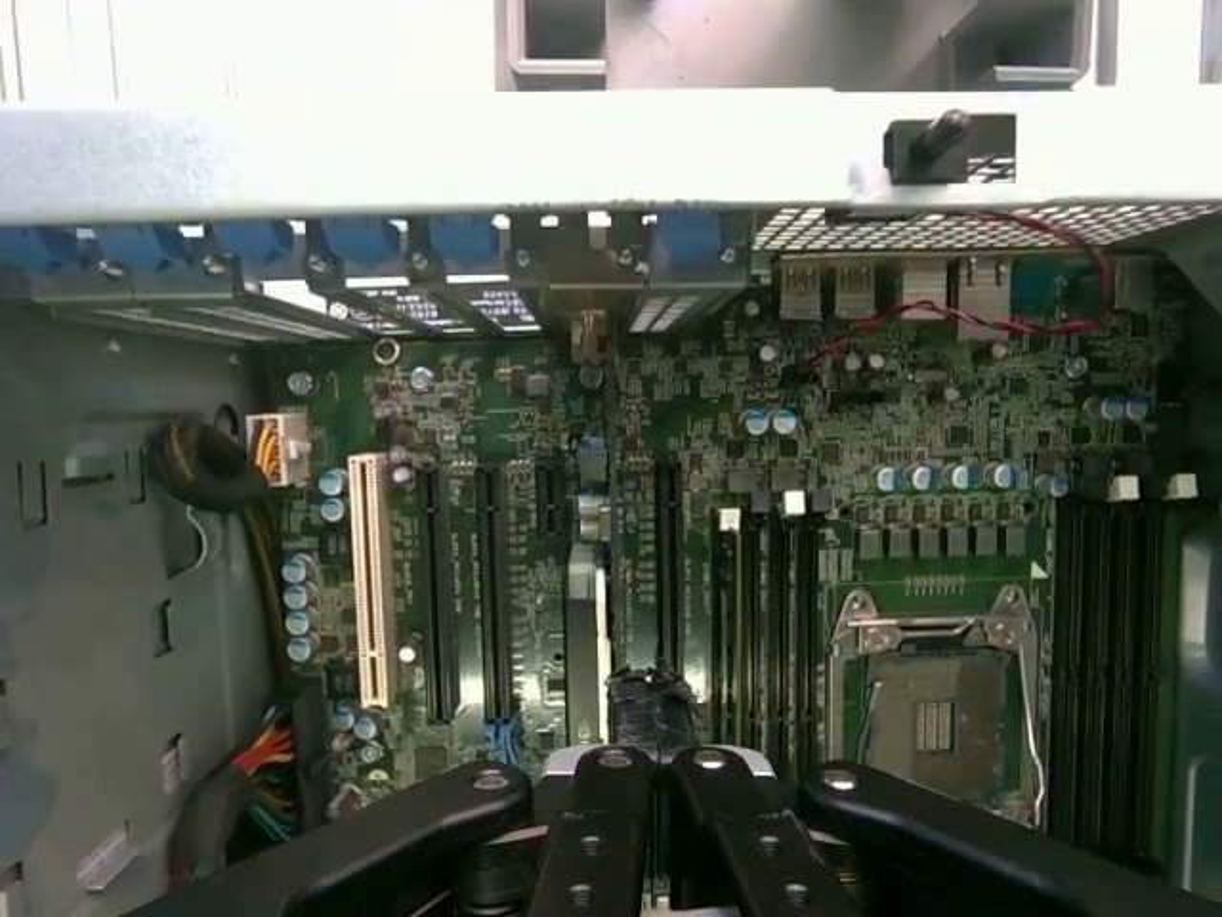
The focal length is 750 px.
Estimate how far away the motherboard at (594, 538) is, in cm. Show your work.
Actual size ≈ 27.4 cm
Endpoints: (283, 534), (1054, 545)
Apparent size = √((1054 − 283)² + (545 − 534)²) = 771 px
Distance = focal length × actual size ÷ apparent size = 750 × 27.4 ÷ 771 = 26.7 cm
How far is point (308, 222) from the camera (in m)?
0.145
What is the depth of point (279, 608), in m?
0.263
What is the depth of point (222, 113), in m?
0.107
